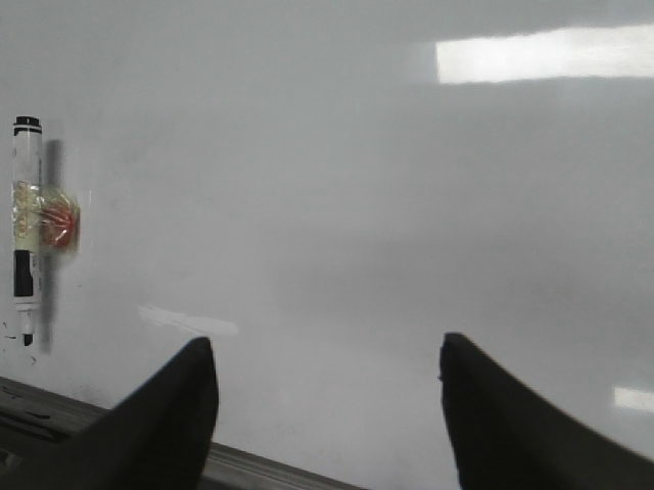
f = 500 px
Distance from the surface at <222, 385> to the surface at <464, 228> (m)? I get 0.160 metres.
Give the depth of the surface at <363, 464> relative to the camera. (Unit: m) 0.256 metres, roughly.
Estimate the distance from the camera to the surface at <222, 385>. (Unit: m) Somewhere near 0.286 metres.
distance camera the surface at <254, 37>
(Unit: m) I'd say 0.291 metres.
